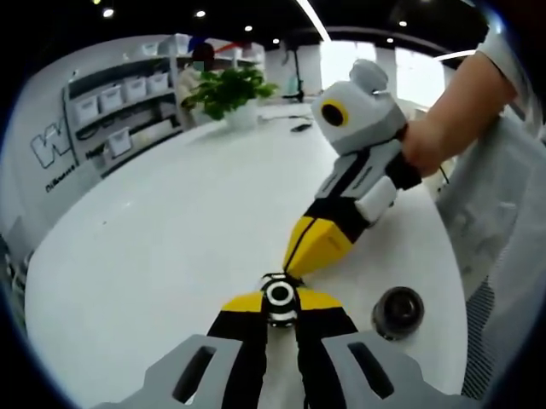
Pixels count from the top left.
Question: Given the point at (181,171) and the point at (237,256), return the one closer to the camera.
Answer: The point at (237,256)

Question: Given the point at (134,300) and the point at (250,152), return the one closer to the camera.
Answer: The point at (134,300)

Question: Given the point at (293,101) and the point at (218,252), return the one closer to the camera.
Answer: The point at (218,252)

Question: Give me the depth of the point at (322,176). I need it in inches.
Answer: ~11.6 inches

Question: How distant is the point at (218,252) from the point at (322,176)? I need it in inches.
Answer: ~8.0 inches

